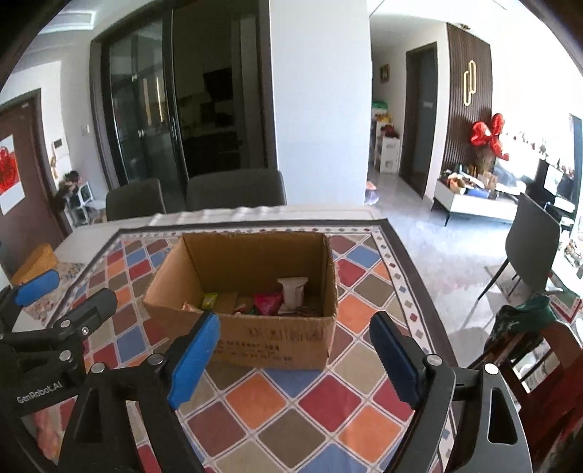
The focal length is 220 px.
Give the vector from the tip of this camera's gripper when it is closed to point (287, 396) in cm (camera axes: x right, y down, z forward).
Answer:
(-1.1, 16.8, 13.7)

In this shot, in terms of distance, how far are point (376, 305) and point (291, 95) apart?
124.1 centimetres

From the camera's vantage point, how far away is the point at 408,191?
8.780 ft

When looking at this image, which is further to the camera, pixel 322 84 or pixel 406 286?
pixel 322 84

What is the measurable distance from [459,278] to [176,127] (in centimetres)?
240.0

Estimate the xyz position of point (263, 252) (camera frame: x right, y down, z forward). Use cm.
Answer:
(-4.7, 0.3, 33.9)

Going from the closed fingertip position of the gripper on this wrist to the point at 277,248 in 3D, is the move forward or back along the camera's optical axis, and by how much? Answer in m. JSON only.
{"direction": "forward", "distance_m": 0.203}

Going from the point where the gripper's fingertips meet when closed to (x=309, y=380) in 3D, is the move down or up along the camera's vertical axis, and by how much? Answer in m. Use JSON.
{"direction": "down", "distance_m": 0.151}

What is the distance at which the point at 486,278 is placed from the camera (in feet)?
4.445

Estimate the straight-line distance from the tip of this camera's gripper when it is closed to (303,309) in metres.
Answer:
0.246

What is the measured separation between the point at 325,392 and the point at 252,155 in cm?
157.9

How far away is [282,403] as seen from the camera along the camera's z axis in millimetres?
258

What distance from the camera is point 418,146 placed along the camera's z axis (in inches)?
101.45

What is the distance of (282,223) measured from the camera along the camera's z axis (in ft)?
2.104

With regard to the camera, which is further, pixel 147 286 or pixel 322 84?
pixel 322 84

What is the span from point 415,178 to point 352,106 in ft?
7.259

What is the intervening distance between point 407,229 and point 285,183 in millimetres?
1270

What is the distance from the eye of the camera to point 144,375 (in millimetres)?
58

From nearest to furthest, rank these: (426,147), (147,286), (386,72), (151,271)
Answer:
(147,286)
(151,271)
(426,147)
(386,72)

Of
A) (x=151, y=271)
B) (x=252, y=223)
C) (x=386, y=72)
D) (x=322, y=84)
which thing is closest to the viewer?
(x=151, y=271)

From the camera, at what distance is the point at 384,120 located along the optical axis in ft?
9.922

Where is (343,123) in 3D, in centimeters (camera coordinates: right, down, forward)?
(29.3, -77.2, 119.2)

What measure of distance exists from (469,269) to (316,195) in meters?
1.424

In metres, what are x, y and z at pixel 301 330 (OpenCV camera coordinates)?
(0.007, 0.080, 0.215)

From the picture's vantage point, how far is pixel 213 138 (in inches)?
117.81

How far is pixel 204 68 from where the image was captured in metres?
2.294

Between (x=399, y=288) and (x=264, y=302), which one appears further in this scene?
(x=399, y=288)
